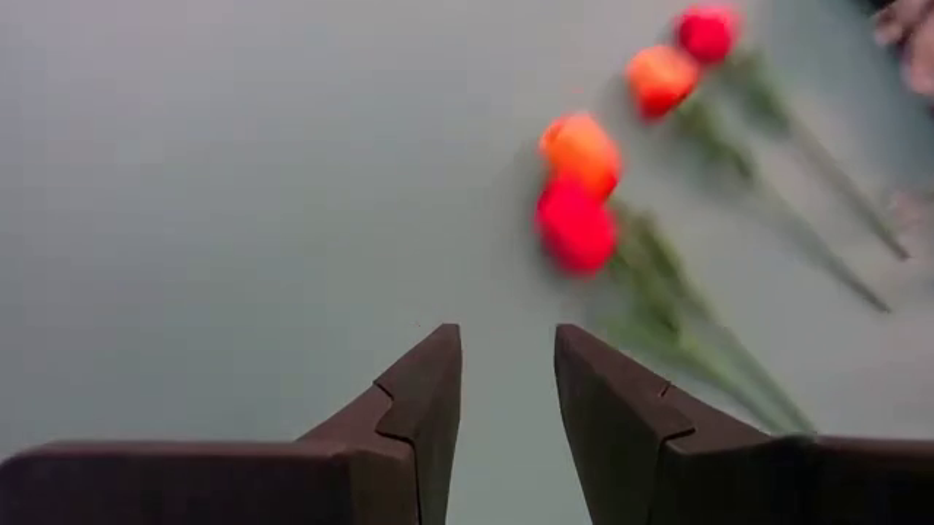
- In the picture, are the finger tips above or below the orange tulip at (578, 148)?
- The finger tips appear below the orange tulip at (578, 148) in the picture.
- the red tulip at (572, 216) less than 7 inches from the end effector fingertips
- yep
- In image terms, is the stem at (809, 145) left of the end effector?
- nope
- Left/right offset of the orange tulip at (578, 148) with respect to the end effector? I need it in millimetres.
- 43 millimetres to the right, roughly.
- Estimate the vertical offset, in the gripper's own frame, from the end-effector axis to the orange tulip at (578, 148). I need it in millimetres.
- Go 31 millimetres up.
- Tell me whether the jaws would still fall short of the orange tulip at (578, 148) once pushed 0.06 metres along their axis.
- yep
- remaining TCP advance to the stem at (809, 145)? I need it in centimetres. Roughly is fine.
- Roughly 33 centimetres.
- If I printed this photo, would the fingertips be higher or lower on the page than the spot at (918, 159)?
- The fingertips are lower in the photo.
